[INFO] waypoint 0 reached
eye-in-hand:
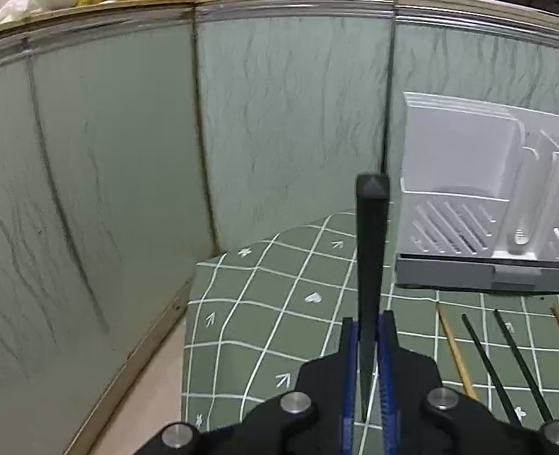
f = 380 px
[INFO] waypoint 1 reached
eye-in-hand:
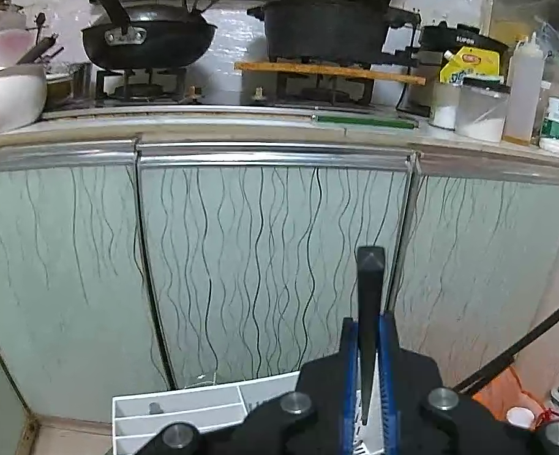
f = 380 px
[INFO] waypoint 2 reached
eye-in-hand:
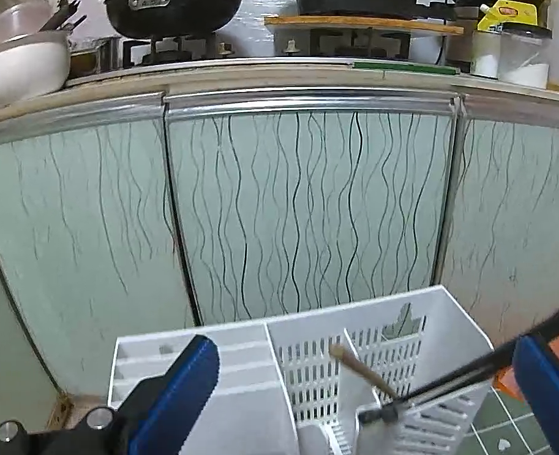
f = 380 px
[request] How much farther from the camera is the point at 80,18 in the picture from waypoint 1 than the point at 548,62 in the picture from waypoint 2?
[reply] 15.4 inches
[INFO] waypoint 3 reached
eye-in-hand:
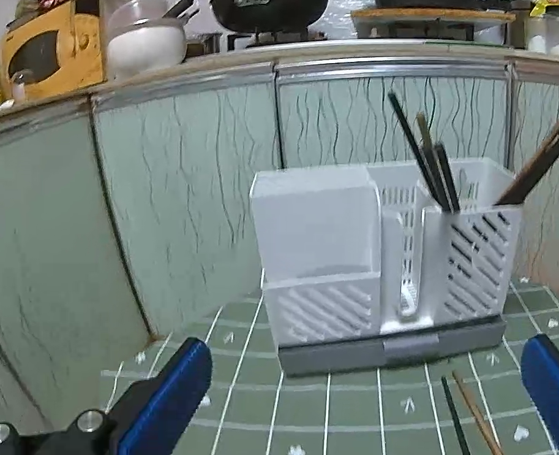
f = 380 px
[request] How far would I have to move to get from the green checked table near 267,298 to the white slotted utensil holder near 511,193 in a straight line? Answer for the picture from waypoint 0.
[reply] 10.2 inches
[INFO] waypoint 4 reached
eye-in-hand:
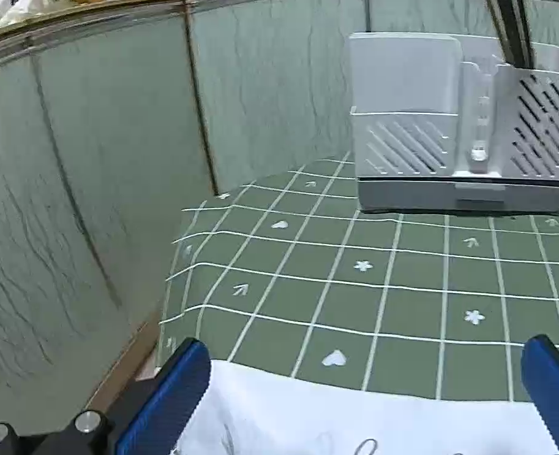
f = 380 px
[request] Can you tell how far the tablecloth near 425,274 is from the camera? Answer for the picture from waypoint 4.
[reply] 11.8 inches
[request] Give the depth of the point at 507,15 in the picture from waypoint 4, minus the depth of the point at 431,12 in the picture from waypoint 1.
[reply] -30.0 inches
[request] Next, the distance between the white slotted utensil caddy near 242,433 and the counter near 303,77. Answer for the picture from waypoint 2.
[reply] 18.2 inches
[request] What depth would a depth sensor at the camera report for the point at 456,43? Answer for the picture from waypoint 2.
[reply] 31.0 inches
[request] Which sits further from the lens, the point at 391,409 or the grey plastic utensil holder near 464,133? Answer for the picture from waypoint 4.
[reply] the grey plastic utensil holder near 464,133
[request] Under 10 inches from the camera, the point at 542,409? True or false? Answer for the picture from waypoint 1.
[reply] false
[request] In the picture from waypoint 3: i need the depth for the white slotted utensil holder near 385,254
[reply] 12.3 inches
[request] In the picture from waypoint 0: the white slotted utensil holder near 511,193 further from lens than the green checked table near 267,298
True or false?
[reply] false
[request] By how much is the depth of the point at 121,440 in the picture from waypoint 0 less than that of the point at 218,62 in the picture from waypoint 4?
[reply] 7.5 inches
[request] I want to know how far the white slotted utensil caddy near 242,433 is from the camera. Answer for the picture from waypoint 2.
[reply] 7.8 inches
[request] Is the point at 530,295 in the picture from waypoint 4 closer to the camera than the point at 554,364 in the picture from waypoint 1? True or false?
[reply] true
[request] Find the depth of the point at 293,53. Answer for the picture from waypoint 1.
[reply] 29.4 inches
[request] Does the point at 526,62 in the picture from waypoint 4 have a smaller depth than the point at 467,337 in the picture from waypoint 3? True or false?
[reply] true
